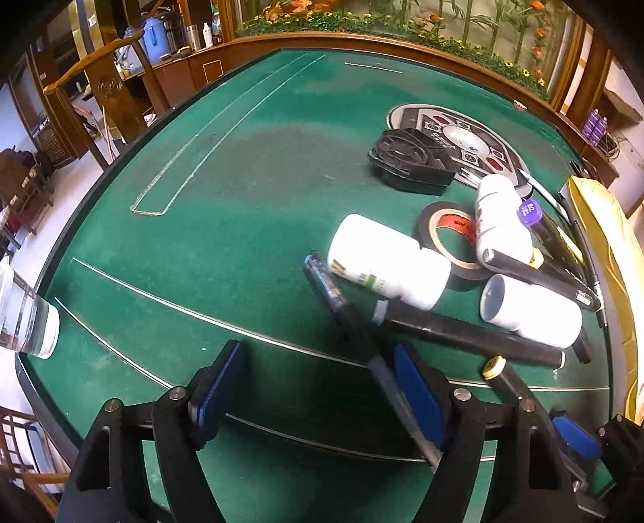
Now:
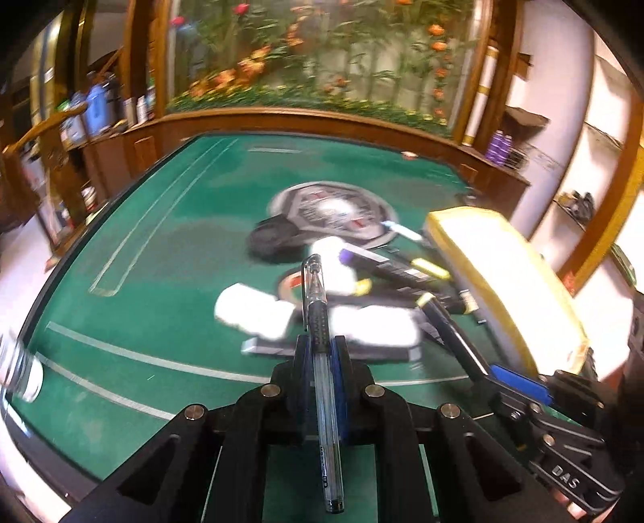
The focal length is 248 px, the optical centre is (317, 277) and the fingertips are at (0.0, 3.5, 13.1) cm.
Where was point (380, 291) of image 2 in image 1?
[549, 267]
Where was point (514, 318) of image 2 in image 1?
[634, 332]
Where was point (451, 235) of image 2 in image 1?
[594, 213]
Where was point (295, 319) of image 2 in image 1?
[452, 282]
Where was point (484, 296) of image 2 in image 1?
[614, 296]
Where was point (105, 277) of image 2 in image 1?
[152, 194]
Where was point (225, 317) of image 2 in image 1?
[347, 264]
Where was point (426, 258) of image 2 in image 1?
[563, 229]
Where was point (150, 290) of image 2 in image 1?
[212, 211]
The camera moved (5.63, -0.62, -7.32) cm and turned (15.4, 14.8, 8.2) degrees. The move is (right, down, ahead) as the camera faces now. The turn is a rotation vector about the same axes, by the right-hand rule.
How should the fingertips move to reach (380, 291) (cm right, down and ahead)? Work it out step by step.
In image 1: (549, 267)
Lens distortion: too large to triangulate
Depth by eye ≈ 20.6 cm
Right of the camera ≈ 5.4 cm
Down from the camera ≈ 1.2 cm
Offset = (right, down, depth) - fingertips = (5.4, 1.2, 20.6) - (0.0, 3.5, 13.1) = (5.4, -2.3, 7.5) cm
Between the fingers? no
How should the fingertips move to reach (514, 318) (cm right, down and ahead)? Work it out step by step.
In image 1: (634, 332)
Lens distortion: too large to triangulate
Depth by eye ≈ 19.8 cm
Right of the camera ≈ 20.8 cm
Down from the camera ≈ 4.3 cm
Offset = (right, down, depth) - fingertips = (20.8, 4.3, 19.8) - (0.0, 3.5, 13.1) = (20.8, 0.8, 6.7) cm
Between the fingers? no
